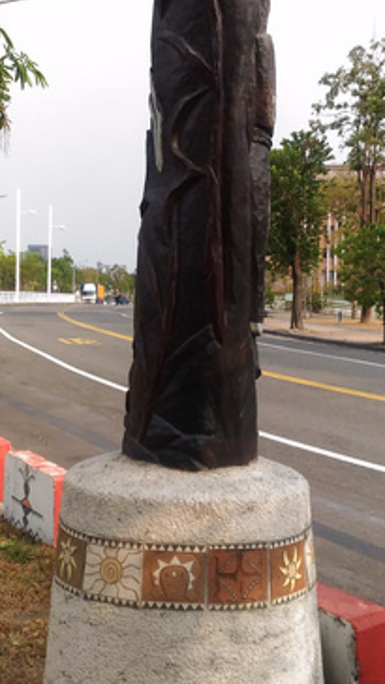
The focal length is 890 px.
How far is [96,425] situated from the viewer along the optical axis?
1392cm

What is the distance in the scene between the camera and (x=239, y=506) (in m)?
3.88

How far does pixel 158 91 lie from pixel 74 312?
146ft

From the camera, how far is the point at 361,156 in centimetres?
3804

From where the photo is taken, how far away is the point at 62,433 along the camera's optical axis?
13255 mm

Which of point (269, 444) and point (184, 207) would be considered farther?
point (269, 444)

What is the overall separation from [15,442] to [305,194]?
23308 millimetres

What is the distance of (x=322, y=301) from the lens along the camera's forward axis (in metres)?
56.8

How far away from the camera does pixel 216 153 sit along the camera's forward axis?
405 cm

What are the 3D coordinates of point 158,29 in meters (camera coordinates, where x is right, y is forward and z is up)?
(-0.16, 4.21, 1.52)

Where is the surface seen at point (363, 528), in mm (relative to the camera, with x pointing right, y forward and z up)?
(1586, 8450, -1727)

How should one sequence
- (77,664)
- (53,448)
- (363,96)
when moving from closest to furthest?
(77,664)
(53,448)
(363,96)

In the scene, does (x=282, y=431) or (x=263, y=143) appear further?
(x=282, y=431)

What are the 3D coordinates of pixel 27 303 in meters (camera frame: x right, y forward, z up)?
(-13.96, 74.83, 3.26)

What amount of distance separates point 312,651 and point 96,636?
982 mm

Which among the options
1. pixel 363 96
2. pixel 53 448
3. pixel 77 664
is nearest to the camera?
pixel 77 664

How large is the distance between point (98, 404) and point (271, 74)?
12.1 metres

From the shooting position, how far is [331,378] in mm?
19678

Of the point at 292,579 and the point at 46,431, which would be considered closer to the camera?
the point at 292,579

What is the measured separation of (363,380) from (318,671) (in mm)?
15674

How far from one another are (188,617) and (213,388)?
99cm

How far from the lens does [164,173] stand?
417 cm

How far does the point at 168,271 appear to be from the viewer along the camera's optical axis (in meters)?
4.11
